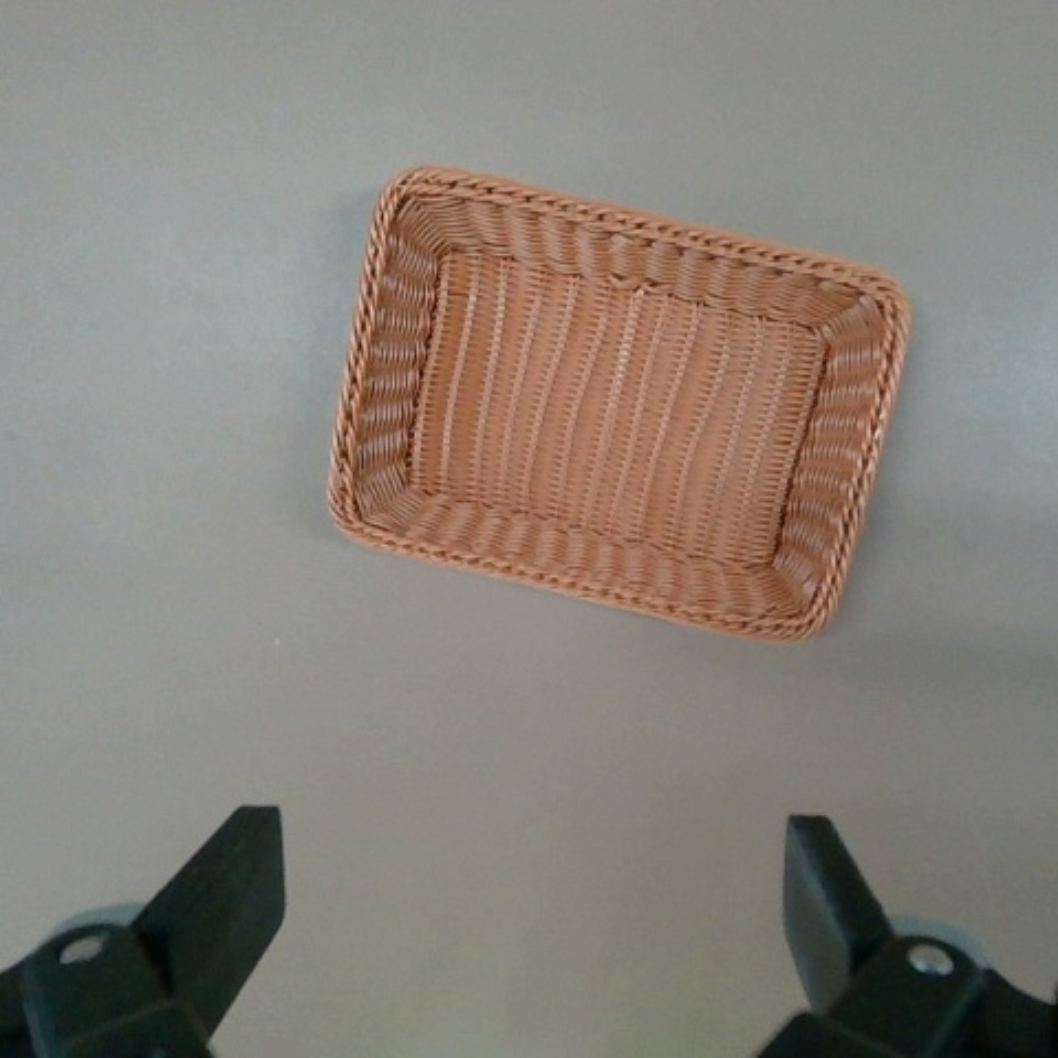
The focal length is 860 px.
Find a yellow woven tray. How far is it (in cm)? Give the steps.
Pixel: (609, 406)
Opposite edges: (350, 342), (873, 468)
Apparent size = sqrt((873 - 350)^2 + (468 - 342)^2) = 538 px
True size: about 34.4 cm
Depth = focal length * true size / apparent size = 860 * 34.4 / 538 = 55.0 cm
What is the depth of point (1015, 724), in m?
0.63
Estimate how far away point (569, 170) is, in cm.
58.5
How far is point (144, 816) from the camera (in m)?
0.67
